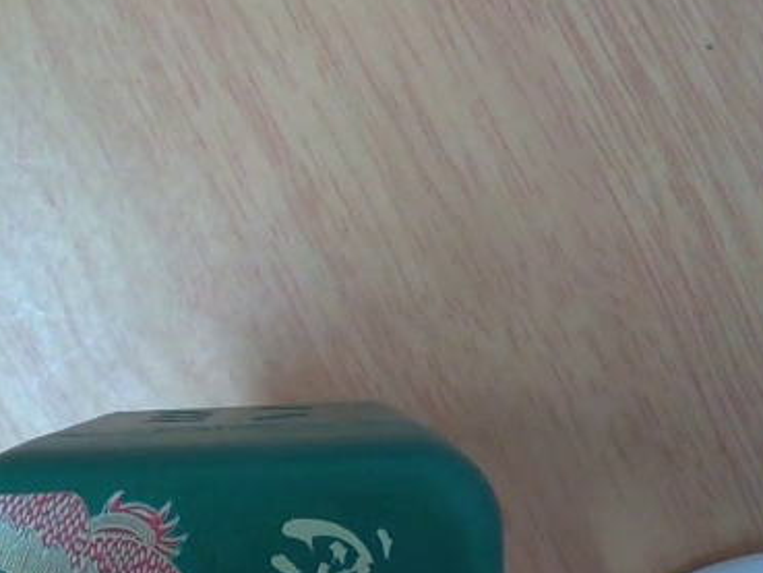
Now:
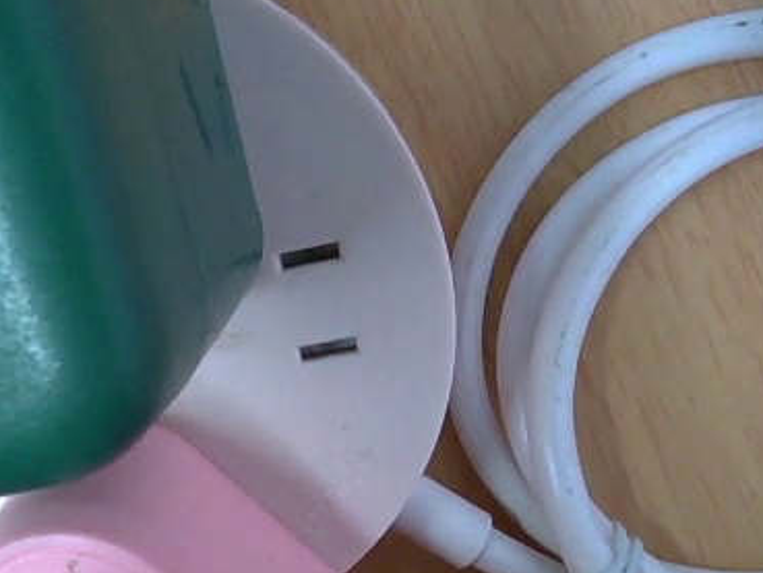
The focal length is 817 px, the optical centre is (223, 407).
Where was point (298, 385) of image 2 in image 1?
out of view
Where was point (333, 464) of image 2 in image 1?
out of view
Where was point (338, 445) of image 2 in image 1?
out of view
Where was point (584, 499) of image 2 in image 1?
out of view
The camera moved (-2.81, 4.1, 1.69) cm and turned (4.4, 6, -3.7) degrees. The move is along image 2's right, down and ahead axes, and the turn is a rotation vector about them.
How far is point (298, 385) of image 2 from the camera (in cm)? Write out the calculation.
In image 1: out of view, so can't triangulate
Depth ≈ 10.7 cm
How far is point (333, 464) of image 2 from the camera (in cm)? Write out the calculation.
In image 1: out of view, so can't triangulate
Depth ≈ 11.1 cm
